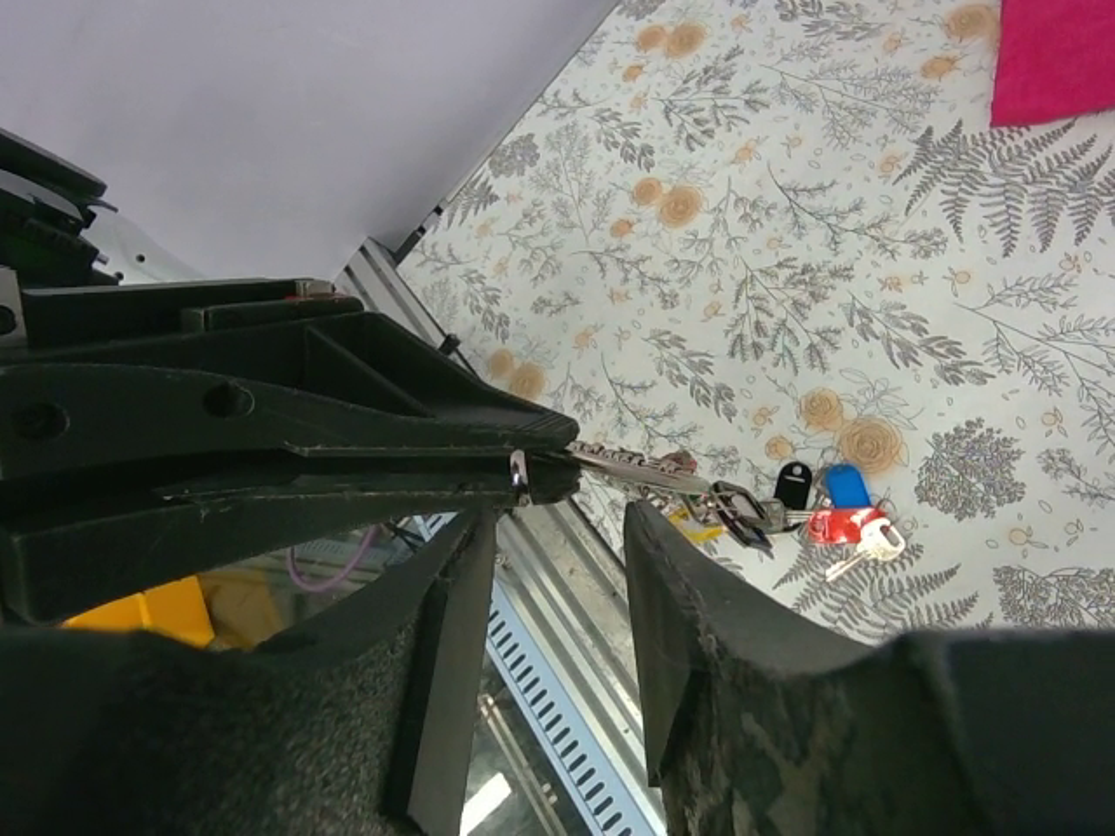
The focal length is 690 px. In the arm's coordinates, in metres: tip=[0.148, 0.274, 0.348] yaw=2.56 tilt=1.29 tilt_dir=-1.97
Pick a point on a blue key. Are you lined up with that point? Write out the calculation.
Blue key: at (845, 483)
Where the gripper would land if it went straight down: (856, 621)
Gap right in the image ≈ 0.006 m
Gap up in the image ≈ 0.086 m
Image right, in the arm's axes = (cos(yaw), sin(yaw)) = (cos(2.56), sin(2.56)) = (-0.836, 0.549)
Image up, in the arm's axes = (-sin(yaw), cos(yaw)) = (-0.549, -0.836)
Move = gap right × image right + gap up × image up = 0.006 × (-0.836, 0.549) + 0.086 × (-0.549, -0.836) = (-0.052, -0.069) m
Target = tip + move = (0.148, 0.274) + (-0.052, -0.069) = (0.096, 0.205) m
Length of the move = √((-0.052)² + (-0.069)²) = 0.086 m
Lined up (within 0.02 m)? 0.086 ≥ 0.02, so no
